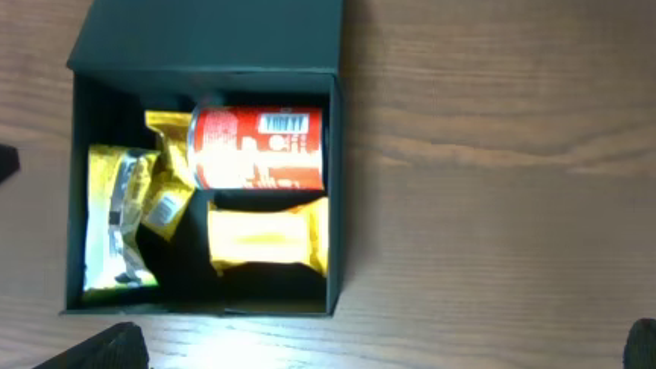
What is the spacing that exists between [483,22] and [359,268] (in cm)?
24.9

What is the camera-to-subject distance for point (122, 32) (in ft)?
1.290

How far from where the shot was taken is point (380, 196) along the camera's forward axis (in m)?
0.438

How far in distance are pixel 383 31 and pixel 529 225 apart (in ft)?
0.718

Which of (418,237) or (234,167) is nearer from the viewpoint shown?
(234,167)

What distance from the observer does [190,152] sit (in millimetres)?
383

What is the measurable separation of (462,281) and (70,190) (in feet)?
1.058

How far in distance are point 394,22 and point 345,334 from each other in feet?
0.931

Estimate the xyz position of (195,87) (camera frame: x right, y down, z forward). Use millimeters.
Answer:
(-107, -80, 414)

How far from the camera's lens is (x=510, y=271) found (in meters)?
0.425

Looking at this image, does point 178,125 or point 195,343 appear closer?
point 178,125

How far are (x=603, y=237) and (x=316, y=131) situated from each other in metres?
0.273

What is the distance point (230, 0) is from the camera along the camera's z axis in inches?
15.88

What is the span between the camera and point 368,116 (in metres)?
0.441

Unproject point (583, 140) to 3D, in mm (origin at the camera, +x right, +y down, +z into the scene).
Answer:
(231, -40, 422)

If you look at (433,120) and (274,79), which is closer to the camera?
(274,79)

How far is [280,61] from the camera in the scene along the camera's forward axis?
1.208 feet

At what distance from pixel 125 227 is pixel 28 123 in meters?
0.166

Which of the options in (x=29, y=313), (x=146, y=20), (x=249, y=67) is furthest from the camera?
(x=29, y=313)

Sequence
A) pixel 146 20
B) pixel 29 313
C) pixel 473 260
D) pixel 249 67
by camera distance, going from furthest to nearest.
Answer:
pixel 29 313 → pixel 473 260 → pixel 146 20 → pixel 249 67

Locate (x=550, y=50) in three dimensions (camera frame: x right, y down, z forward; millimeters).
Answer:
(203, -122, 428)

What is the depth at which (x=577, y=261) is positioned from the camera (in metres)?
0.420

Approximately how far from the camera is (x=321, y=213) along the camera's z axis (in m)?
0.407
